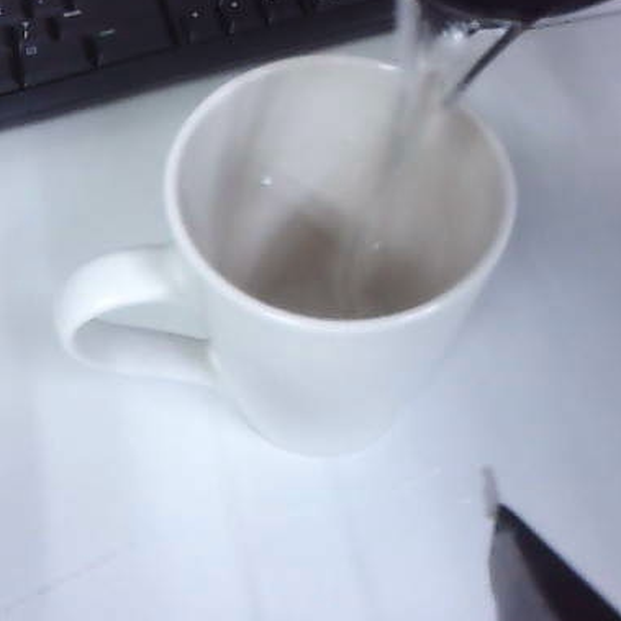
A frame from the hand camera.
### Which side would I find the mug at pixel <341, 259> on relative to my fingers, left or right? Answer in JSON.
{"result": "right"}

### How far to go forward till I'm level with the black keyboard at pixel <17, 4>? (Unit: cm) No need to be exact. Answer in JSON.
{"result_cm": 30}

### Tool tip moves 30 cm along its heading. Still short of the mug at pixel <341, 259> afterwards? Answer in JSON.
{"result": false}

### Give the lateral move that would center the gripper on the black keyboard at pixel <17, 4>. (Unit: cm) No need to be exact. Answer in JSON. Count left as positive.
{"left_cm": 12}

